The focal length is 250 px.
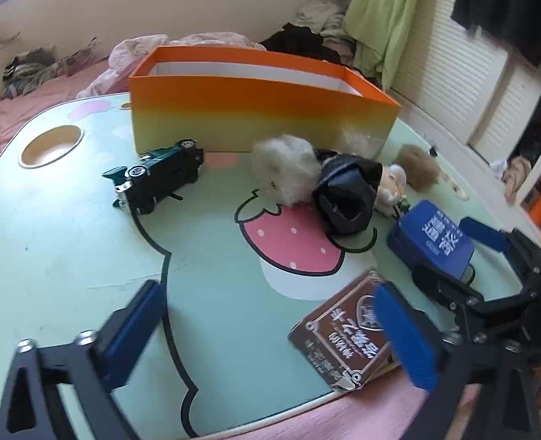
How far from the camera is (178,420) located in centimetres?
7.9

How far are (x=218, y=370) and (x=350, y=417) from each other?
66 mm

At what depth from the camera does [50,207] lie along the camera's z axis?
0.441ft

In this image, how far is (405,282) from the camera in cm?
15.1

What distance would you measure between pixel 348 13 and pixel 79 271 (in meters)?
1.343

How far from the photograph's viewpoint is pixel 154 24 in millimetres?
879

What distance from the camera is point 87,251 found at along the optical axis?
0.122 meters

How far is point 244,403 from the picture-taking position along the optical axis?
0.090m

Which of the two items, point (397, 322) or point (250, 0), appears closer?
point (397, 322)

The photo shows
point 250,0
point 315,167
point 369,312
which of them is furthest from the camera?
point 250,0

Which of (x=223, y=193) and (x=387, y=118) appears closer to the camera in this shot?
(x=223, y=193)

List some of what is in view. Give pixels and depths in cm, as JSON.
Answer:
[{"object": "orange box", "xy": [261, 121], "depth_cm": 19.2}]

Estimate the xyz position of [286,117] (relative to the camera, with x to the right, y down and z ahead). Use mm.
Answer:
(13, -82, 194)

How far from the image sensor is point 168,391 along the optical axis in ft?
0.286

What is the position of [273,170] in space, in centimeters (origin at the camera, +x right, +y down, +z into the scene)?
(0.2, -3.1, 16.2)

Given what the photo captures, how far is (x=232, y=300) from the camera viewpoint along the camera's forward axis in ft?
0.411

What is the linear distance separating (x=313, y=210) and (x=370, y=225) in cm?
4.7

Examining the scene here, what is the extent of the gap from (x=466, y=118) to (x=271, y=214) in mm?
1011
